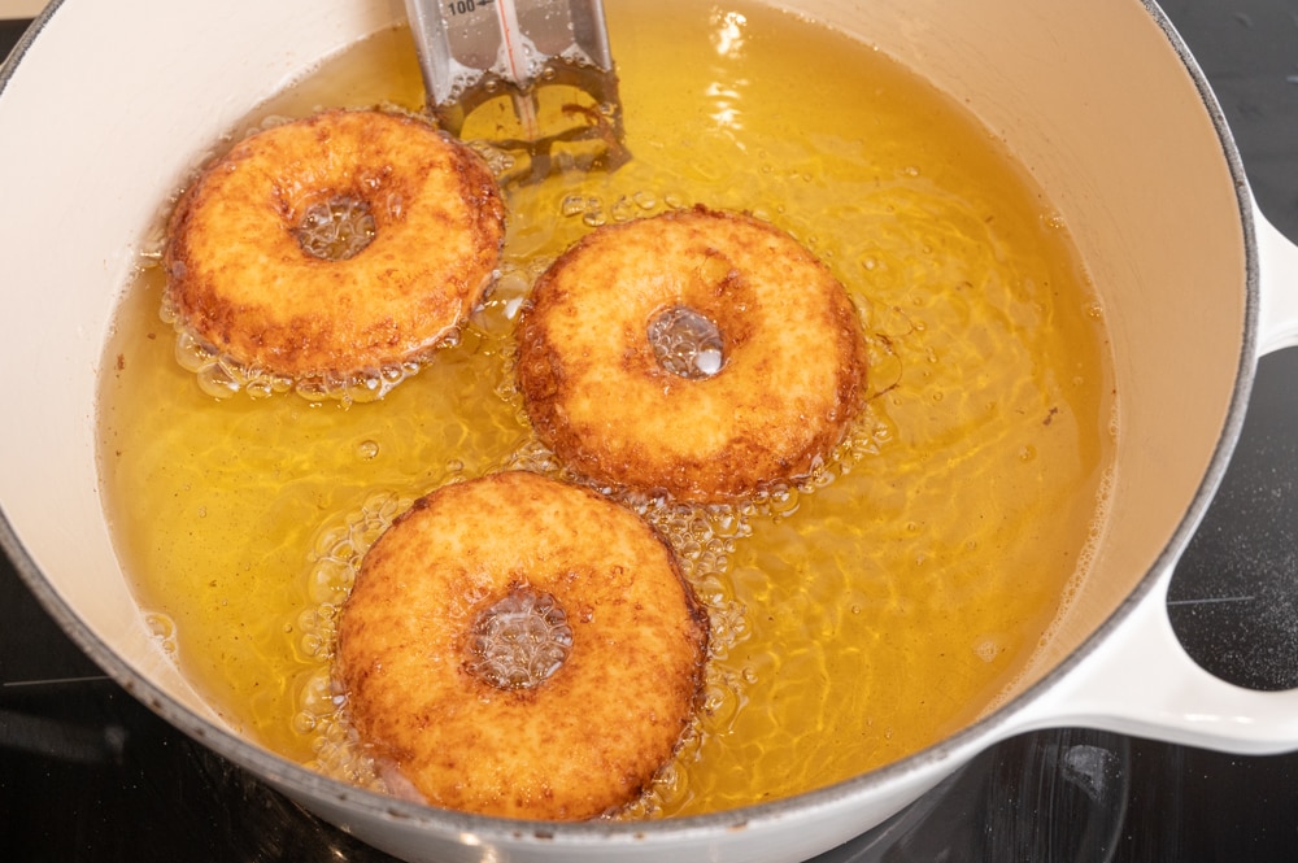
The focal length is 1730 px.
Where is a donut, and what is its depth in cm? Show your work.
Location: (521, 650)
Endpoints: (342, 617), (700, 681)
Span in the image = √((700 − 342)² + (681 − 617)²) = 364 px
True span ≈ 8.4 cm
Distance from the camera = focal length × true span / span in the image = 1730 × 8.4 / 364 = 39.9 cm
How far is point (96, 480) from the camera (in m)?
0.445
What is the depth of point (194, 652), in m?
0.418
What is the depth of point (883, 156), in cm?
50.7
